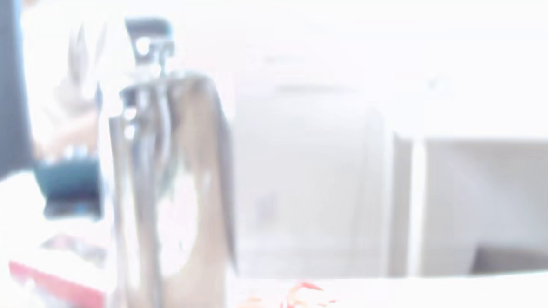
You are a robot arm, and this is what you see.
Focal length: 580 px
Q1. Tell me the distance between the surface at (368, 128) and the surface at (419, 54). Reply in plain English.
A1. Around 0.22 m.

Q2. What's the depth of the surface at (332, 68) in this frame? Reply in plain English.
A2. It's about 1.30 m away.

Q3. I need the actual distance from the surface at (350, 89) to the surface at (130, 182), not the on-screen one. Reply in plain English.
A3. Looks like 0.99 m.

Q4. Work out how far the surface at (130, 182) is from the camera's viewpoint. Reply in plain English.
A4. The depth is 0.38 m.

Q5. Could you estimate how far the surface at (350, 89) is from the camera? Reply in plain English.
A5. 1.32 m, roughly.

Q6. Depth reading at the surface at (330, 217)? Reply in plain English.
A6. Approximately 1.41 m.

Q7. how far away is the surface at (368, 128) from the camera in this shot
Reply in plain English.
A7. About 1.34 m from the camera.

